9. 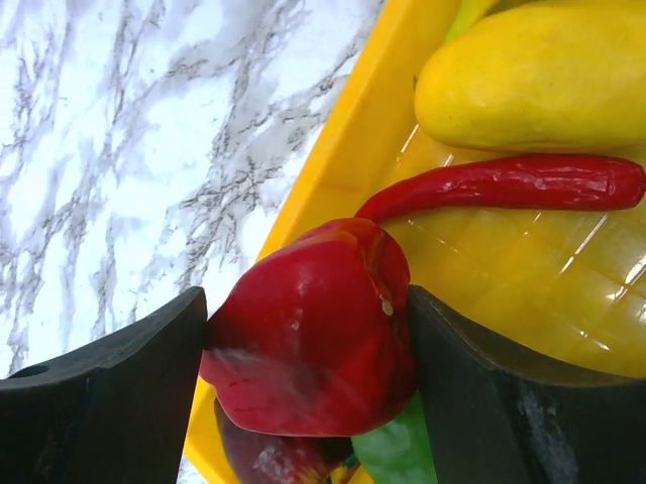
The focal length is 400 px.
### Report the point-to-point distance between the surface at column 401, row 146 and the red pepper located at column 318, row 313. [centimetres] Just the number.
13.6

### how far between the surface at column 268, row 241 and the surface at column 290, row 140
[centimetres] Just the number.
9.2

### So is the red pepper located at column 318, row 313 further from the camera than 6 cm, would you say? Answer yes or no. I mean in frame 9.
Yes

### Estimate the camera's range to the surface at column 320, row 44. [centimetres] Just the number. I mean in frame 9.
24.6

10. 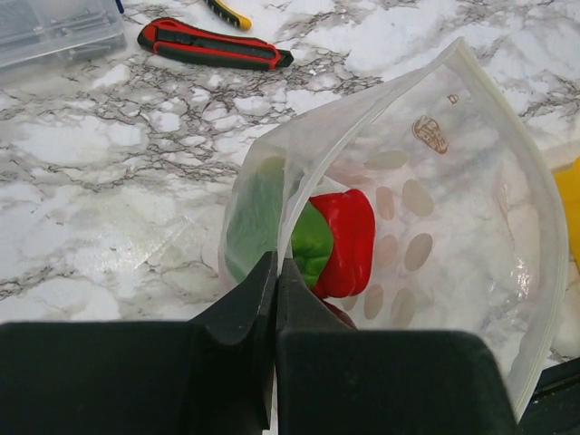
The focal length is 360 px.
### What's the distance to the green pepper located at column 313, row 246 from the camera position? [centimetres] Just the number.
23.6

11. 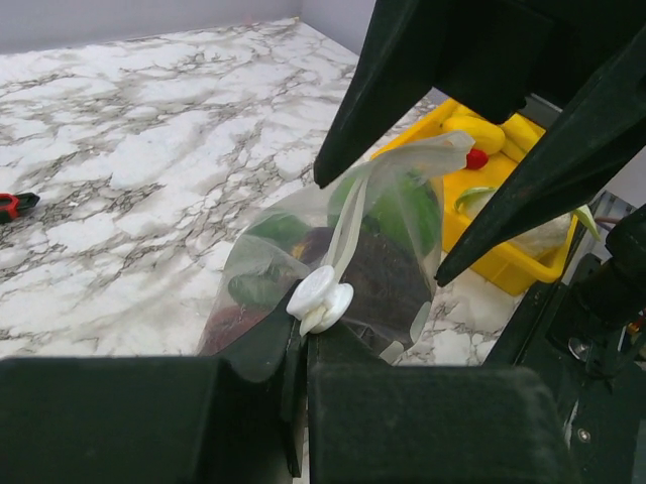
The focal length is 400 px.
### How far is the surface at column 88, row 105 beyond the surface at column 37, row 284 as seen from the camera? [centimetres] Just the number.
17.2

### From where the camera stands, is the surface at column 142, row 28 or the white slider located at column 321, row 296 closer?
white slider located at column 321, row 296

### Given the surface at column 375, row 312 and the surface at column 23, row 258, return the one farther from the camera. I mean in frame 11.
surface at column 23, row 258

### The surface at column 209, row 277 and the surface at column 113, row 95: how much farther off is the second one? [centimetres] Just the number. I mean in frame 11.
15.0

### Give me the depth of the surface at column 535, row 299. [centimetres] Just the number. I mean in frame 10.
16.5

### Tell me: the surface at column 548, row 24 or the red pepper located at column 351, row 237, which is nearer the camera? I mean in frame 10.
red pepper located at column 351, row 237

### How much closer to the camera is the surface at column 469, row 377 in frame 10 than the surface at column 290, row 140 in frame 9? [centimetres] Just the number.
23.2

